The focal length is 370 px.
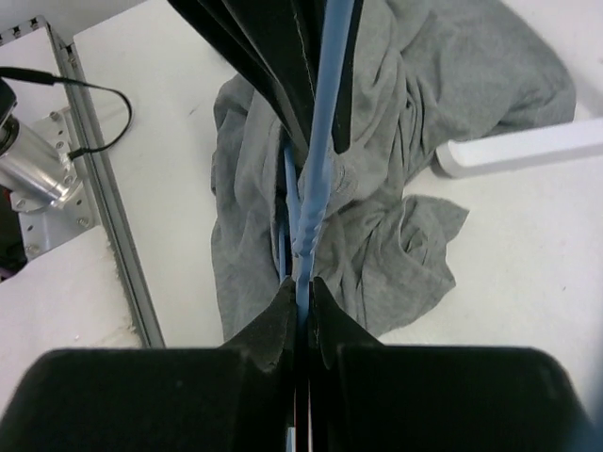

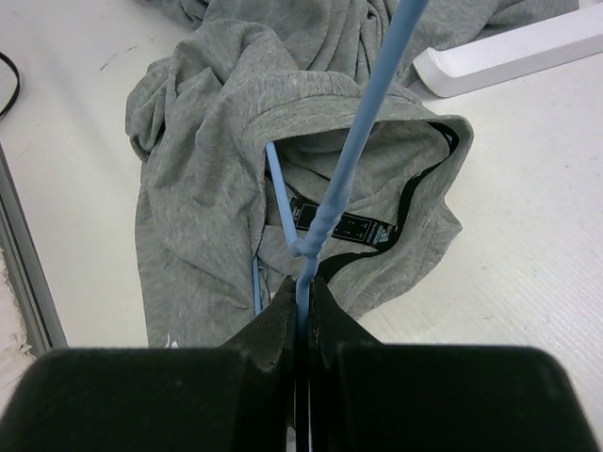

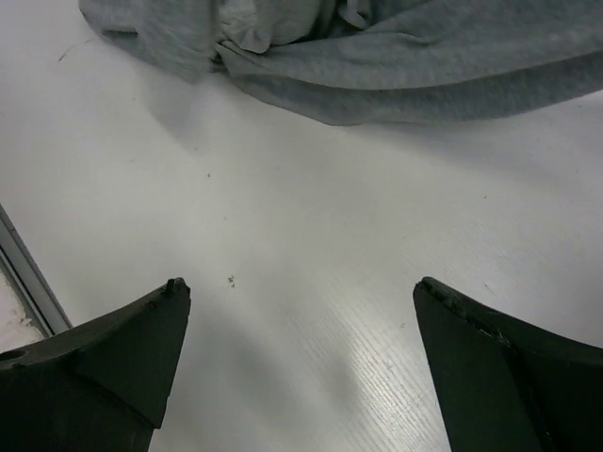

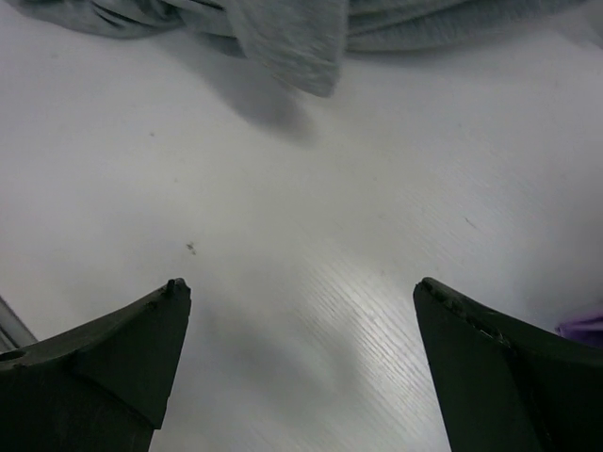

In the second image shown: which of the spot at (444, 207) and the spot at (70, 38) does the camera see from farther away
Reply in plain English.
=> The spot at (70, 38) is more distant.
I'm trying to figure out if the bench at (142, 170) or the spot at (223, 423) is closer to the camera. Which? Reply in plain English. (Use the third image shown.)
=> The spot at (223, 423), I think.
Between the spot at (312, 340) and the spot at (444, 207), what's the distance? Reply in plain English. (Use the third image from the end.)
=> They're about 17.1 centimetres apart.
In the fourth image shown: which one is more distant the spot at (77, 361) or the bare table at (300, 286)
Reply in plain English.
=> The bare table at (300, 286) is farther.
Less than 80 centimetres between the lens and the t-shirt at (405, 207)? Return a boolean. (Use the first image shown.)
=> True
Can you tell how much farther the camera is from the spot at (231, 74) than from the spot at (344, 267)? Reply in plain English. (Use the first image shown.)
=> 16.4 centimetres more distance.
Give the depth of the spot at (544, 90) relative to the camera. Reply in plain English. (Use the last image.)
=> Maybe 30.2 centimetres.
